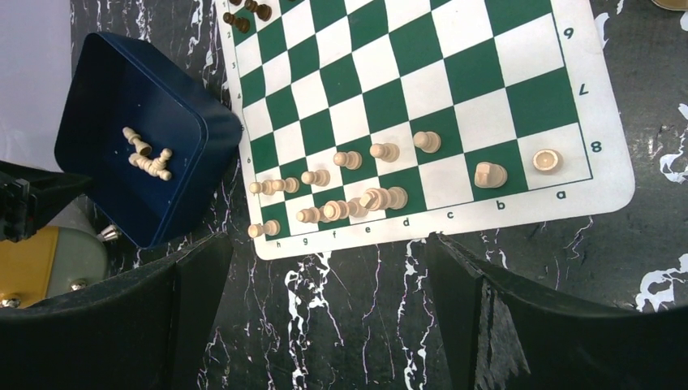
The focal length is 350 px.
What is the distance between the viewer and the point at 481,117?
0.25m

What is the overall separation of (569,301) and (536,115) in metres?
0.19

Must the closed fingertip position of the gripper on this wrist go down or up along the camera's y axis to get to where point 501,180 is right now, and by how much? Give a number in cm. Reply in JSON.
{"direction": "up", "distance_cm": 2.9}

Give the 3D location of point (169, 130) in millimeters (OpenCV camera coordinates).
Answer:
(-218, -85, 436)

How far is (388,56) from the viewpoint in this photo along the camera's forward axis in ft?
0.95

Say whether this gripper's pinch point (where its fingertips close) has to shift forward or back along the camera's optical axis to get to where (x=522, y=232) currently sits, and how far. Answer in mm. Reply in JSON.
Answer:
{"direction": "forward", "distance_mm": 93}

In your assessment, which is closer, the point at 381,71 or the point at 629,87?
the point at 629,87

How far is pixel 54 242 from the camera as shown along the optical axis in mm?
472

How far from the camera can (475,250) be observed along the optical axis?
0.856 ft

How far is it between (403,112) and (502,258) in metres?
0.14

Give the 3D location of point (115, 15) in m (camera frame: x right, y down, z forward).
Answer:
(-0.363, -0.289, 0.552)

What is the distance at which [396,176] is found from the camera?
0.29m

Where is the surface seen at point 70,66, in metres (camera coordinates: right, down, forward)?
(-0.522, -0.251, 0.661)

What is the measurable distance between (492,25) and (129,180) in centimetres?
48.2

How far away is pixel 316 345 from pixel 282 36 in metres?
0.31

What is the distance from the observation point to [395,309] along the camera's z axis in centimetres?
30.0

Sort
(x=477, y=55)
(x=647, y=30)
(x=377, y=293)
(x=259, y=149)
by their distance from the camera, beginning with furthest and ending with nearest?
(x=259, y=149)
(x=377, y=293)
(x=477, y=55)
(x=647, y=30)

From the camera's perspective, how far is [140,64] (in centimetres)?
34.4

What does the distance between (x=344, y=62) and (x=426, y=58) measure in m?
0.08

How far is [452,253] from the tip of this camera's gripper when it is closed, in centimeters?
5.5

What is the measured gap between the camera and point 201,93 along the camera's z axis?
0.38 meters

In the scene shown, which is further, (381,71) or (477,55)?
(381,71)

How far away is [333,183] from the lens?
1.076ft

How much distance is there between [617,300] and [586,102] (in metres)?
0.12

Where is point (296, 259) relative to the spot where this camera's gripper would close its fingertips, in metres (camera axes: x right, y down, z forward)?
(-0.041, 0.045, 0.210)

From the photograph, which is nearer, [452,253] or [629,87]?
[452,253]

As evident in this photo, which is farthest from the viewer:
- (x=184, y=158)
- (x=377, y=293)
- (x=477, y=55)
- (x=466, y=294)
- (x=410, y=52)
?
(x=184, y=158)
